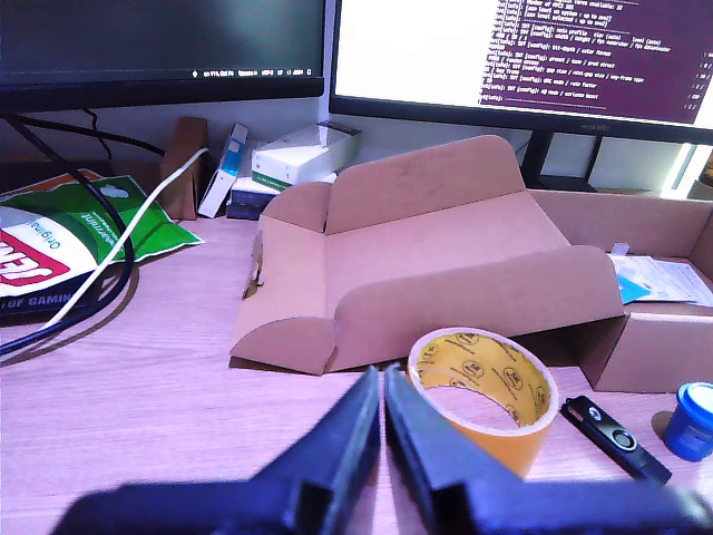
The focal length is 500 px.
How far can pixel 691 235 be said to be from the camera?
51.6cm

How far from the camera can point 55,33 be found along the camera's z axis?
0.33 meters

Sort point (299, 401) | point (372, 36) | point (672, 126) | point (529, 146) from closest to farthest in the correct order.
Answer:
1. point (299, 401)
2. point (372, 36)
3. point (672, 126)
4. point (529, 146)

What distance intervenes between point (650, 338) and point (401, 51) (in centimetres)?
32.4

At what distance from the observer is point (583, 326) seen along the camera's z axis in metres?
0.36

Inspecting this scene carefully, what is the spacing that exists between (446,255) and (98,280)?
26.4cm

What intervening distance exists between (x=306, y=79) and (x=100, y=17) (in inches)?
6.94

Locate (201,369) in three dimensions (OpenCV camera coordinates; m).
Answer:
(-0.107, 0.058, 0.322)

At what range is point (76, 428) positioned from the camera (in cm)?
27.8

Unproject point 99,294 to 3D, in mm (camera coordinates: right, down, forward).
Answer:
(-193, 12, 362)

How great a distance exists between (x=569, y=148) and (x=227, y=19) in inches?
17.74

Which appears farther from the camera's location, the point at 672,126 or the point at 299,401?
the point at 672,126

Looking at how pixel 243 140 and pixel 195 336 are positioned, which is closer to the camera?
pixel 195 336

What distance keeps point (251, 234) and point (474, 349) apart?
0.784 ft

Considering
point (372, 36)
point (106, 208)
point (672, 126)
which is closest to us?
point (106, 208)

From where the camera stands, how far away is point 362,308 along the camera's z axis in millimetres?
321

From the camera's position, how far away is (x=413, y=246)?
0.43 meters

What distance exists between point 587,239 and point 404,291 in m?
0.28

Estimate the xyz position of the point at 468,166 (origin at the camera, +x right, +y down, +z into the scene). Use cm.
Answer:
(9.2, -10.4, 47.0)

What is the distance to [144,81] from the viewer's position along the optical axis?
1.241ft

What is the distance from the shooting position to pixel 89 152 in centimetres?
55.2

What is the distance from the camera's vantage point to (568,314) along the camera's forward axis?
32.8 cm

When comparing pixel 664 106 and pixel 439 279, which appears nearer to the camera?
pixel 439 279
